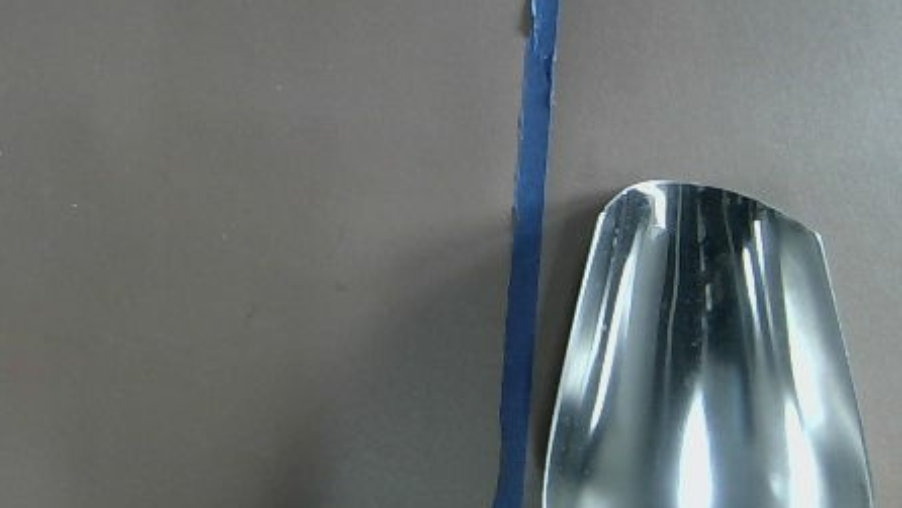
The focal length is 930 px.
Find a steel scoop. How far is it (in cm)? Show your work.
Position in the image: (708, 486)
Edges: (559, 395), (854, 395)
Apparent span = 854 - 559 = 295 px
True span ≈ 9.1 cm
Distance = focal length · true span / apparent span = 930 · 9.1 / 295 = 28.7 cm
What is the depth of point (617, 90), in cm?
31.7
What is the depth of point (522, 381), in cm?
31.6
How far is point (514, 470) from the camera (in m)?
0.32
